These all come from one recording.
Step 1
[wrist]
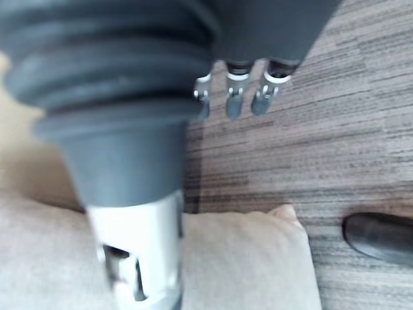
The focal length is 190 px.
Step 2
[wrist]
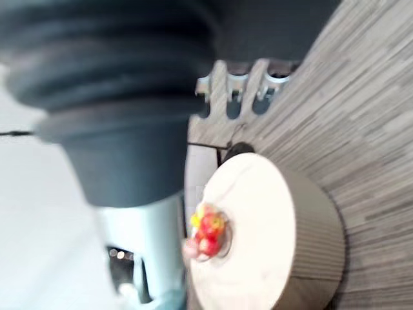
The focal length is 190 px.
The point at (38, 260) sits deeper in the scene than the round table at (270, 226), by 16.7 cm.
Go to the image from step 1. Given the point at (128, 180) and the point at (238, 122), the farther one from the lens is the point at (238, 122).
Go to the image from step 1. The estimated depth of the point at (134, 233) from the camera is 6.4 cm.
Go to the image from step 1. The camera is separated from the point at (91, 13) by 4.4 cm.
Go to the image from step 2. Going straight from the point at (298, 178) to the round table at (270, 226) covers 19.6 cm.
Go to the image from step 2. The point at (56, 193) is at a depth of 89.3 cm.
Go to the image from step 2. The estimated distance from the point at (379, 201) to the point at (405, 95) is 36.1 cm.
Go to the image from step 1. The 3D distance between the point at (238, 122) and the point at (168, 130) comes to 40.2 cm.
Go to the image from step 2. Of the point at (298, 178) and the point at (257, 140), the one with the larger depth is the point at (257, 140).
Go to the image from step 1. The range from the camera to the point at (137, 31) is 5.1 cm.
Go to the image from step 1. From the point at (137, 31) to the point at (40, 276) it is 12.1 cm.
